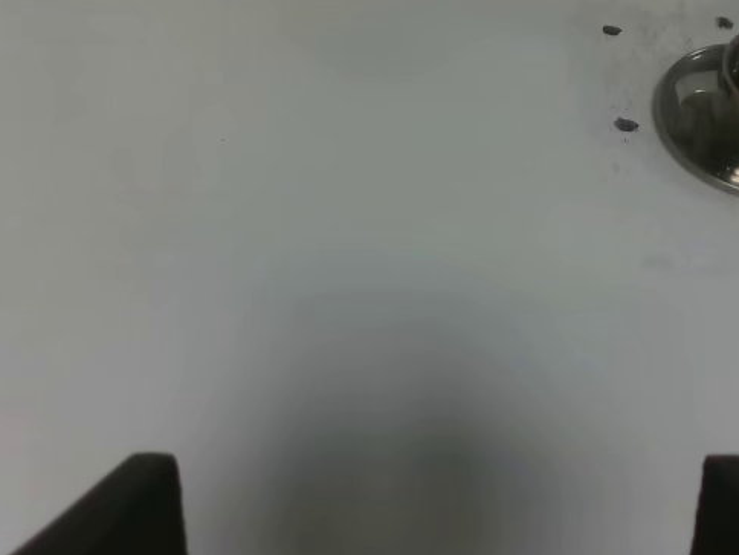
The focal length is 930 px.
- what is distance of the surface at (420, 74) to the camera
- About 43.7 centimetres
- Please compare the surface at (315, 537) and the surface at (362, 266) and say which is nearer to the camera.
- The surface at (315, 537)
- How far back from the lens is the surface at (183, 468)?
- About 33.9 centimetres
- I'd like the distance from the camera to the surface at (585, 266).
- About 38.7 centimetres
